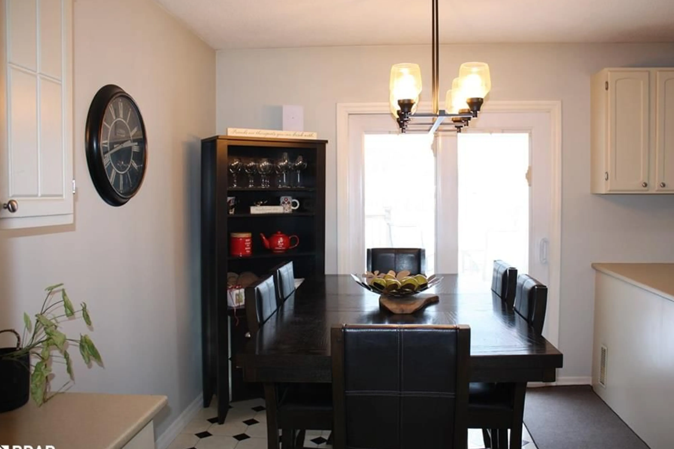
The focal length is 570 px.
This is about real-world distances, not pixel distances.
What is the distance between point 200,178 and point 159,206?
0.67m

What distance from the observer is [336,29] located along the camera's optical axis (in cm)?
365

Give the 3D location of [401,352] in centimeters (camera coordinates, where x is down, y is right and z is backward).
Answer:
(38, 19, -171)

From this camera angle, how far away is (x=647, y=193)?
370 cm

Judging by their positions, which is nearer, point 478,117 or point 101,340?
point 101,340

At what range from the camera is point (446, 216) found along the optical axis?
4.15 m

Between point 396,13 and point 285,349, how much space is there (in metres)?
2.20

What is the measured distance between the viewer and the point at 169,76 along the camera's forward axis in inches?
129

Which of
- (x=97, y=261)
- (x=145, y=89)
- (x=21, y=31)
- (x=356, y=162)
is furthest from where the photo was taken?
(x=356, y=162)

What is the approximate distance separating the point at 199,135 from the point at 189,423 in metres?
1.83

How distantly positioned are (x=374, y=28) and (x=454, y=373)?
256 centimetres

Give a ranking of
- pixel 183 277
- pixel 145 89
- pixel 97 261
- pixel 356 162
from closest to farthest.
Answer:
pixel 97 261 < pixel 145 89 < pixel 183 277 < pixel 356 162

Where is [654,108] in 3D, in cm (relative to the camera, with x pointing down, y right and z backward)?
(-75, 205, -368)

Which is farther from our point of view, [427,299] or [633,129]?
[633,129]

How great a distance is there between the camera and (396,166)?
13.7ft

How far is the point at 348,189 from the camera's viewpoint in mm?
4175

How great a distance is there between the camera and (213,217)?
3577 mm

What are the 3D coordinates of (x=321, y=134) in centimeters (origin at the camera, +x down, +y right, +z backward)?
(-65, -11, -415)

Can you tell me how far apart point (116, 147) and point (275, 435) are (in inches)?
56.6

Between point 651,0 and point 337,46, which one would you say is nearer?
point 651,0

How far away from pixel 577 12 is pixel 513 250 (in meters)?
1.65

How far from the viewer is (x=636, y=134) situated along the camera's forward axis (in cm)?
369

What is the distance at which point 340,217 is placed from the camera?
4164 mm
